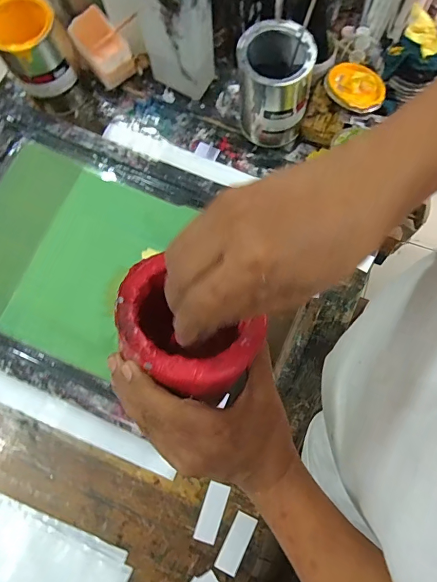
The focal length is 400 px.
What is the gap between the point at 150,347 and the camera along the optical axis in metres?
0.274

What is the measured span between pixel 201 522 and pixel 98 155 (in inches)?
24.00

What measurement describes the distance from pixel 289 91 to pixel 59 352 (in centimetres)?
52.0

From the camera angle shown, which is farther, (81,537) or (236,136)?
(236,136)

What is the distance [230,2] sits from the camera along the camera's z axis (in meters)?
0.637

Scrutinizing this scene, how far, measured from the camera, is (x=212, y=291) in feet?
0.646

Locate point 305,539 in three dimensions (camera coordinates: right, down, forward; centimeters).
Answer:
(6.9, 19.8, 30.3)

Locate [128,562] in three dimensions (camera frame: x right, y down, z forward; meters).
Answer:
(-0.125, 0.380, 0.549)

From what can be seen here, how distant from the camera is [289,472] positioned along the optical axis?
0.315m

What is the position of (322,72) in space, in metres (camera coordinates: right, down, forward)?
(0.179, -0.374, 0.700)

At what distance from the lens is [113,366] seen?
30.0 cm

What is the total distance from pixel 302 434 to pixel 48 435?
0.381 meters

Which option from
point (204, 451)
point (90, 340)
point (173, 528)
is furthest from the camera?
point (90, 340)

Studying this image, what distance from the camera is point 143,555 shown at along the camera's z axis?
54.9 cm

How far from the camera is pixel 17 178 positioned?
30.61 inches

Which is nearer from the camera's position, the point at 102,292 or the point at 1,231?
the point at 102,292

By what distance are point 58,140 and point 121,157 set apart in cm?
12.3

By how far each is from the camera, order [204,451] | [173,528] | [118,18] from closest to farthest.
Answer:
[204,451] < [173,528] < [118,18]

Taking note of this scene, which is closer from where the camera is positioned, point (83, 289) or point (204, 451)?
point (204, 451)

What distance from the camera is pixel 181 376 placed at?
0.875 ft

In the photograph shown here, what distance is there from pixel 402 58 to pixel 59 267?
2.144ft

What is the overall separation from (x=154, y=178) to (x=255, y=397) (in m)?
0.491

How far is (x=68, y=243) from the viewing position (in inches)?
25.80
